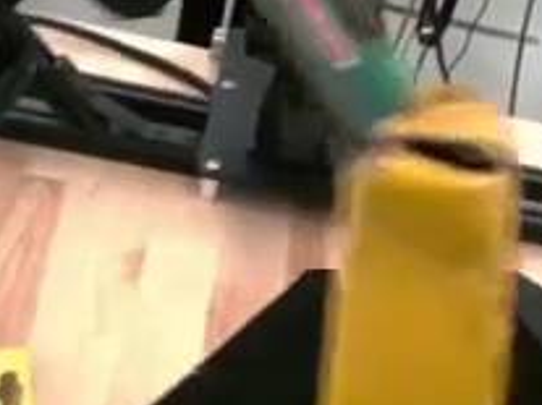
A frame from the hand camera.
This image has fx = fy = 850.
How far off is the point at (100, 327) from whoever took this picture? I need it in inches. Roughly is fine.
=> 19 in
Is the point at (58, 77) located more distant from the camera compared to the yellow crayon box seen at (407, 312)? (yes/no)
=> Yes
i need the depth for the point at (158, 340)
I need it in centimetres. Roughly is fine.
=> 48 cm
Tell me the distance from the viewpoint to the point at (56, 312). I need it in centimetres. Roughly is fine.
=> 48 cm
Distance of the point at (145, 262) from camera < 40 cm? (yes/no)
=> No
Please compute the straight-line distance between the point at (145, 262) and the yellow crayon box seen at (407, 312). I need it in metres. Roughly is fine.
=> 0.48 m
